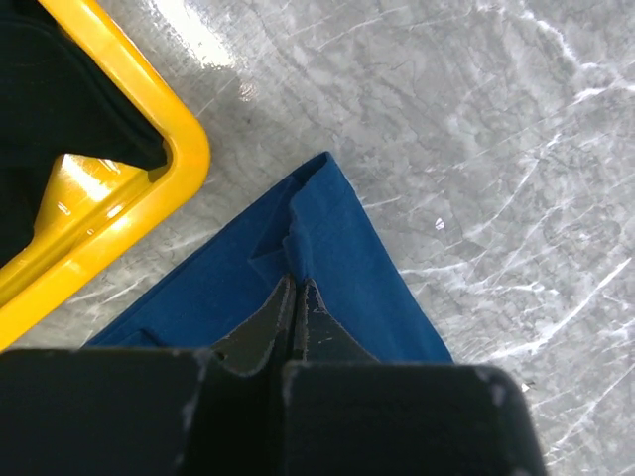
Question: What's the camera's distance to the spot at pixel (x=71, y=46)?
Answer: 0.114 m

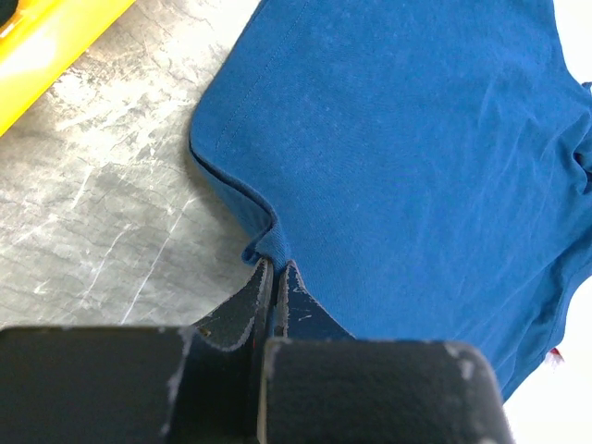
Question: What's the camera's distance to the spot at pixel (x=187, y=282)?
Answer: 0.202 m

